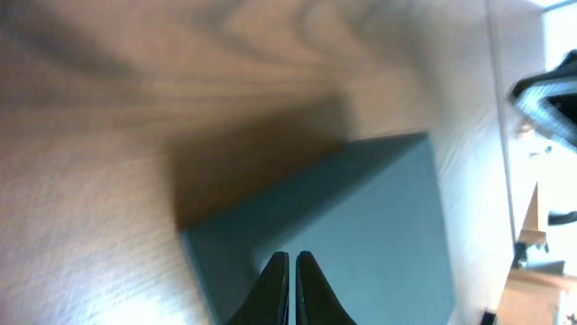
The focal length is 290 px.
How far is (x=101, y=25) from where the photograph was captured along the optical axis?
155mm

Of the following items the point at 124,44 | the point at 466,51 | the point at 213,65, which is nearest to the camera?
the point at 124,44

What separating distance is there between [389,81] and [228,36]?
0.774 feet

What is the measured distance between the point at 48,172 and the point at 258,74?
147 mm

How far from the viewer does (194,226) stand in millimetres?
186

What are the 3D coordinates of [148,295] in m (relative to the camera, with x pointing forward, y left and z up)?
(0.168, 0.083, -0.077)

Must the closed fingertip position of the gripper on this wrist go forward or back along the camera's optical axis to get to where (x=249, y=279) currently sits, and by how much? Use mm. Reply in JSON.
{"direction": "forward", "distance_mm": 34}

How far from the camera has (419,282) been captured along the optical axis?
22.6 cm

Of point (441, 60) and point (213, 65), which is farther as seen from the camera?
point (441, 60)

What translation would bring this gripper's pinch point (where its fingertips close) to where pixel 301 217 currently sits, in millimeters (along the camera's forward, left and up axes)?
(52, -6, 7)

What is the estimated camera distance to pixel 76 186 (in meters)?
0.146

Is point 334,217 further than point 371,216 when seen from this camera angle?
No

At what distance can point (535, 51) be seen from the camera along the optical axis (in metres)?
1.287

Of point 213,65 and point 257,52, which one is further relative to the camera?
point 257,52

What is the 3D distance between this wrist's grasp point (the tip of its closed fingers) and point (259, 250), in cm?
3.5

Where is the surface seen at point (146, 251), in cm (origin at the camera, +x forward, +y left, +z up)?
(16.8, 8.4, -5.1)

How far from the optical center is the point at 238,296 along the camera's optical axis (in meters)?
0.142

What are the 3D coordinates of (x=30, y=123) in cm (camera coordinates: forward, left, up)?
(13.5, 12.2, 1.9)

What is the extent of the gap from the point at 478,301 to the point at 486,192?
24.6cm

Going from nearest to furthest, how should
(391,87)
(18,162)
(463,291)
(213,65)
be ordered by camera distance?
(18,162) < (213,65) < (391,87) < (463,291)

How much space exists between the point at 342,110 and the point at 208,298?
21.0 centimetres

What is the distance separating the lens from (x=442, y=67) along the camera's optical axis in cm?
51.0

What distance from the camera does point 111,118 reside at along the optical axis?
0.517ft

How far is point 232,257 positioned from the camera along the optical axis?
5.46 inches

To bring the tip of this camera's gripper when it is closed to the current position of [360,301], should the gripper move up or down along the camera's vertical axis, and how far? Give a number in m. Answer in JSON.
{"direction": "down", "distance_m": 0.047}

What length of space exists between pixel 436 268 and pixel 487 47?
2.381 feet

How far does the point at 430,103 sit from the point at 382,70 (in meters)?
0.152
